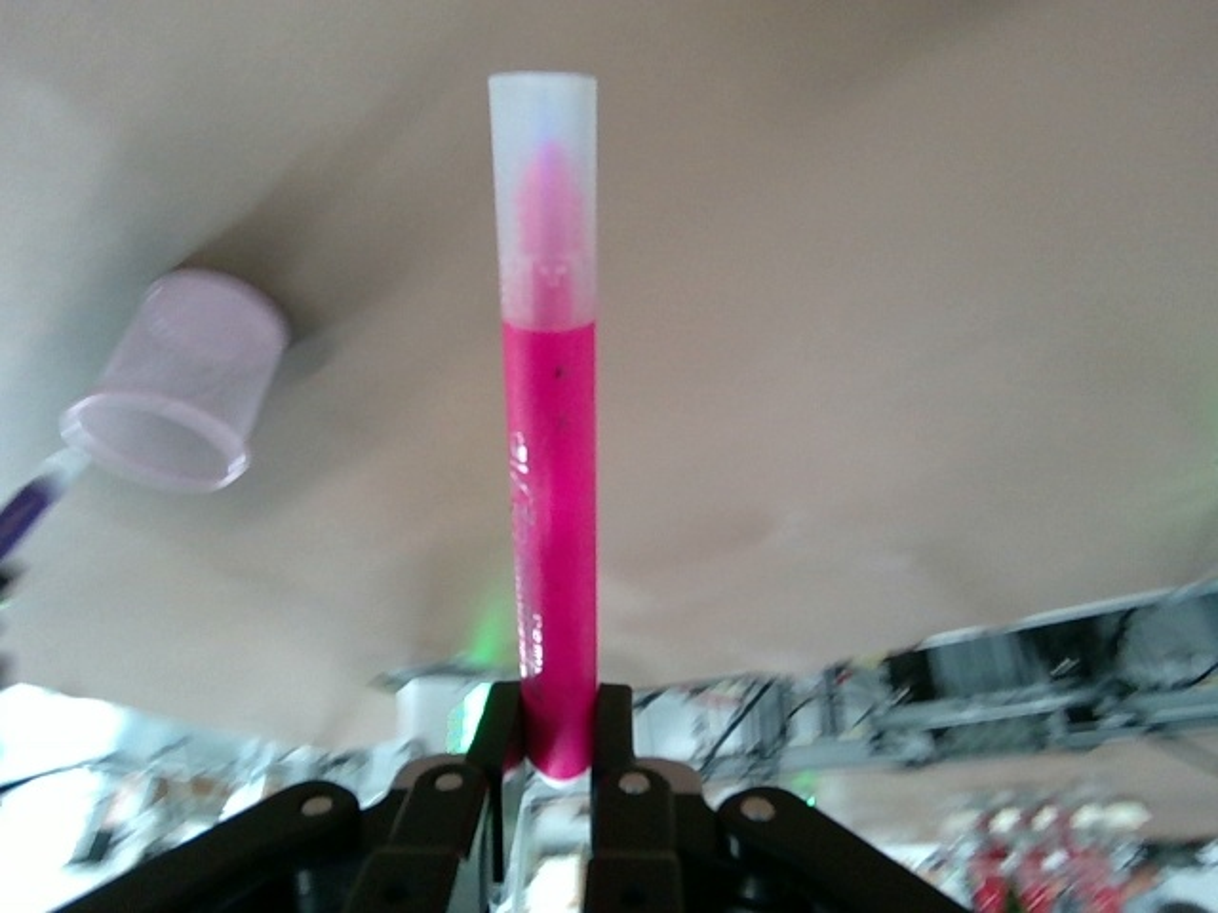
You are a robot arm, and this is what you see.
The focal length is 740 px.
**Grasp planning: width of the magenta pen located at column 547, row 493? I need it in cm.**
1.4

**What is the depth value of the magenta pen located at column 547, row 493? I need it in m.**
0.119

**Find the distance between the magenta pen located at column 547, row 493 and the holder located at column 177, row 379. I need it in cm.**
36.4

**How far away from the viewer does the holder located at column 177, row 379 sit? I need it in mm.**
399

